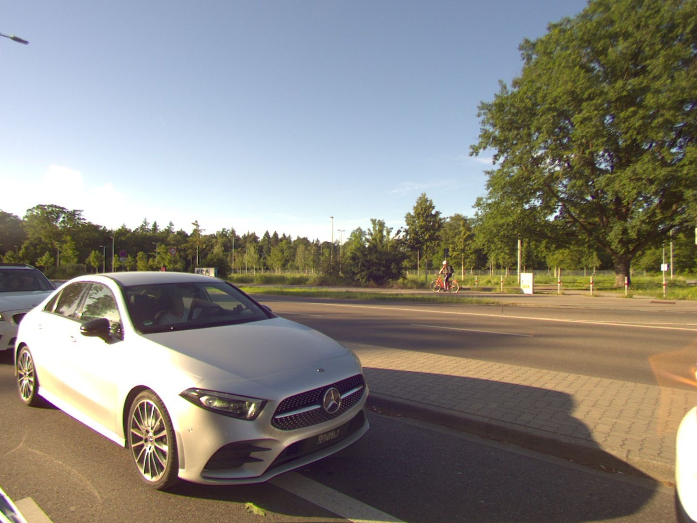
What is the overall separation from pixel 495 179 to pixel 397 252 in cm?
985

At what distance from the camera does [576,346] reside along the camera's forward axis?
817 cm

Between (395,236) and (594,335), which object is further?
(395,236)

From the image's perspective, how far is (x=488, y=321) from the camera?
462 inches

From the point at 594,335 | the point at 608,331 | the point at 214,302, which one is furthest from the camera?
the point at 608,331

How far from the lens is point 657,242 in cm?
3425

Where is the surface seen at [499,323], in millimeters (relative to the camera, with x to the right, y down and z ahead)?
(3826, 1537, 11343)

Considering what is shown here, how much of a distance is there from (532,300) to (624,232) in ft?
50.7

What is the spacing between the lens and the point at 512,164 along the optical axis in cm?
3127

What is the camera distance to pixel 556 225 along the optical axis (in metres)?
35.4

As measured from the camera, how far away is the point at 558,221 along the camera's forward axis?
3528 cm

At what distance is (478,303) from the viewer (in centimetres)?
1907

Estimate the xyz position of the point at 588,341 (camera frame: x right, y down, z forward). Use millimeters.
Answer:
(4581, 1473, 8635)

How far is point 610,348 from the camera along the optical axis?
7935mm

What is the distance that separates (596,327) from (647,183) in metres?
18.6

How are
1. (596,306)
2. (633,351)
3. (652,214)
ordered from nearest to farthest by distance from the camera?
(633,351), (596,306), (652,214)

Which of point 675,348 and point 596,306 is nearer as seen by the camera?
point 675,348

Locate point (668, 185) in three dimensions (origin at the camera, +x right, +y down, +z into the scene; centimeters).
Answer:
(1870, -435, 2676)

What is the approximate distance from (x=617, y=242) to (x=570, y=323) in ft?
79.4

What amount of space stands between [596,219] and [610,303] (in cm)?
2140

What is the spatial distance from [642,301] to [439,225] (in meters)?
13.3

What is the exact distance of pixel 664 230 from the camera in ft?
113

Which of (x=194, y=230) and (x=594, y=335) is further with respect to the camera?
(x=194, y=230)
